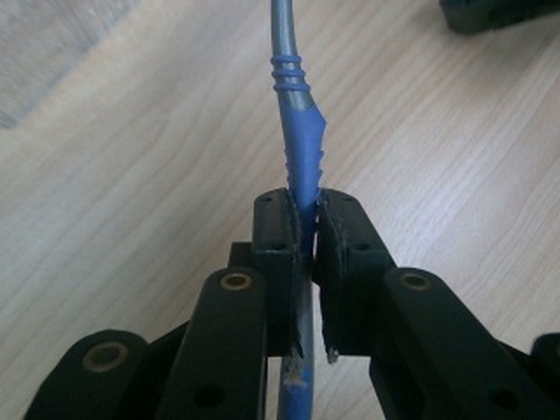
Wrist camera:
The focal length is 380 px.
In the actual world, point [531, 144] is how far from point [552, 84], in cm?
=> Approximately 3.2 cm.
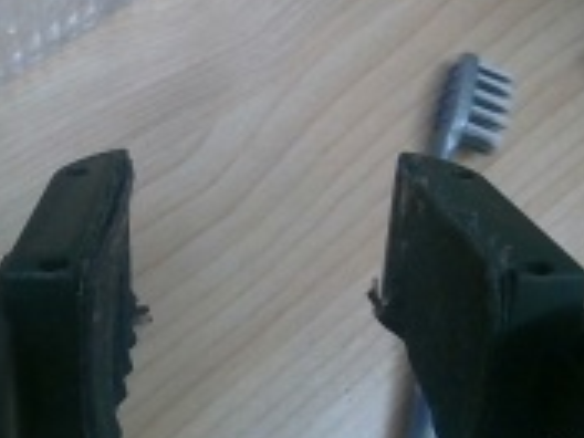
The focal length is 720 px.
In the actual world, point [539, 1] is how far from point [217, 187], in cm?
=> Approximately 12.4 cm.
